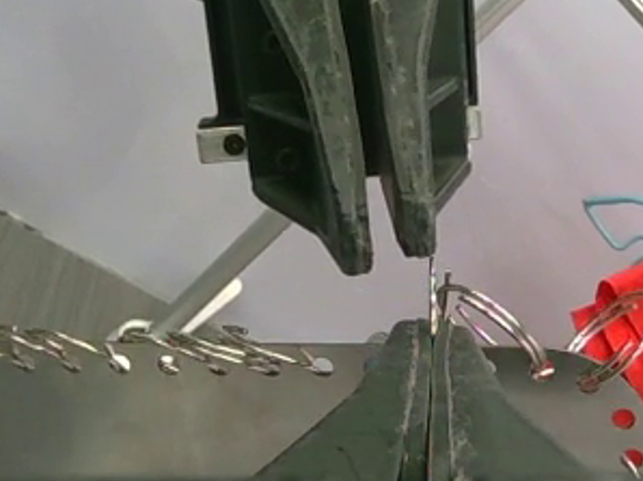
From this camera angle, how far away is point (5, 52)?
81.6 centimetres

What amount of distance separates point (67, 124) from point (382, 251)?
0.347 m

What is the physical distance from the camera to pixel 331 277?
96.7 cm

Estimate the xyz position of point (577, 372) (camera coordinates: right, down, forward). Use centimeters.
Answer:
(4.4, 2.3, 14.3)

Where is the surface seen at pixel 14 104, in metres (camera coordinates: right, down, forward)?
(-0.285, -0.128, 0.845)

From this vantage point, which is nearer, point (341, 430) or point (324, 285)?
point (341, 430)

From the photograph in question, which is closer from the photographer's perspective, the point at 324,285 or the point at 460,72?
the point at 460,72

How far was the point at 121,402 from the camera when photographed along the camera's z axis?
0.540 feet

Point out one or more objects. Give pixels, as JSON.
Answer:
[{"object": "ring", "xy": [499, 315]}]

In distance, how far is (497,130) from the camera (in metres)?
0.862

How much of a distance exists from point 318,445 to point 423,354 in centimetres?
3.6

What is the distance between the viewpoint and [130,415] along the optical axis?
0.537ft

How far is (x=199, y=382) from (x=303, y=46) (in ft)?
0.235

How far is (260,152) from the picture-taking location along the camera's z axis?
215mm

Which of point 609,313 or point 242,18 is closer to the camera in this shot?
point 242,18

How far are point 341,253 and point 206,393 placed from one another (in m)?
0.036

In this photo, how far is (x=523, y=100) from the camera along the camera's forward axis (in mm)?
842

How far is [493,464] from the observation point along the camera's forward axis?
83mm
